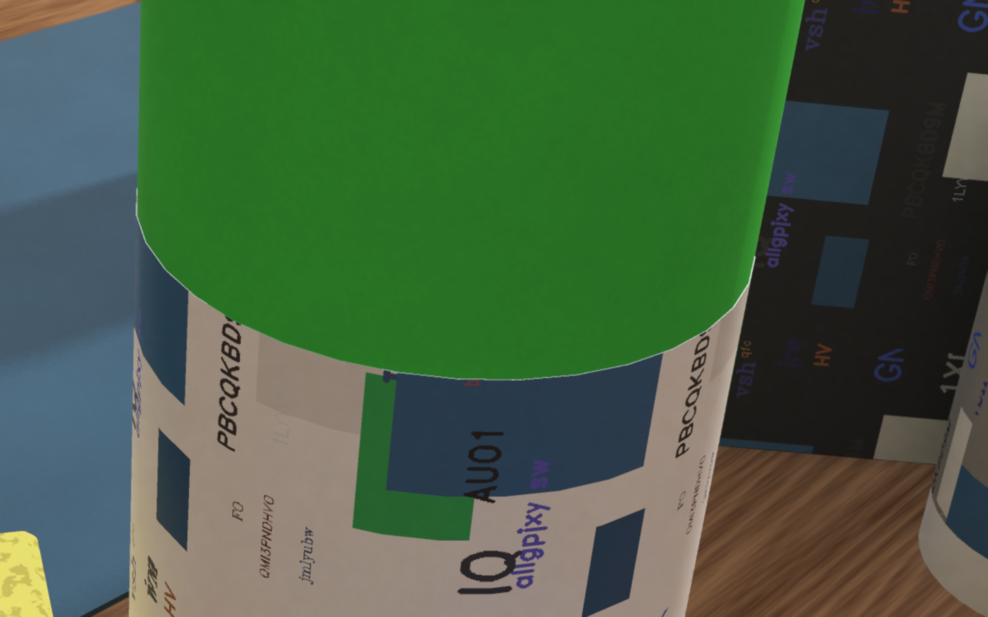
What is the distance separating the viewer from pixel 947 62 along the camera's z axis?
0.47m

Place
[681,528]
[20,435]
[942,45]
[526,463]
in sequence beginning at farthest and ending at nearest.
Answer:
[20,435] → [942,45] → [681,528] → [526,463]

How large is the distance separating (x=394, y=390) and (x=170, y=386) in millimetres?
38

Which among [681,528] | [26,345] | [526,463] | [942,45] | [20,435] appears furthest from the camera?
[26,345]

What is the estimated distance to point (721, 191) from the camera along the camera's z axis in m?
0.26

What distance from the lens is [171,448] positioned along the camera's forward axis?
0.28 meters

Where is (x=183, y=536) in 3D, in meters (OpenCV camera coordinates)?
(-0.043, 0.032, 0.287)

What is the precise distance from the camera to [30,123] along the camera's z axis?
0.64m

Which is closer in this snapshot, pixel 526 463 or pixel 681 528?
pixel 526 463

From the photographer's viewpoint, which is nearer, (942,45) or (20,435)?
(942,45)

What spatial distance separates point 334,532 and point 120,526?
0.21 metres

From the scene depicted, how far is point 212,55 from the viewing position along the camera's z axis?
24.8 cm

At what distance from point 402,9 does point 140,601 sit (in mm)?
117

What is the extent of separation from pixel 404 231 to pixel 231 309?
2.9 cm

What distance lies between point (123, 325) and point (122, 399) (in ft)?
0.12

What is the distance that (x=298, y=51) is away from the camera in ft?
0.78

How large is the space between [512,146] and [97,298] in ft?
1.09

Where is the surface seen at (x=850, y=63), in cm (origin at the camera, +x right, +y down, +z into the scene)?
(8.1, -5.6, 46.9)

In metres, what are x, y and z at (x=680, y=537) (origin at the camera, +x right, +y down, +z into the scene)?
(0.027, 0.033, 0.295)

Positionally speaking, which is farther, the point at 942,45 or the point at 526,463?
the point at 942,45

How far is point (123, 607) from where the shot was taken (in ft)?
1.47

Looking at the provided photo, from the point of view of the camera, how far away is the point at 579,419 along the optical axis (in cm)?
26.4

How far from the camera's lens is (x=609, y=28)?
23.5 cm
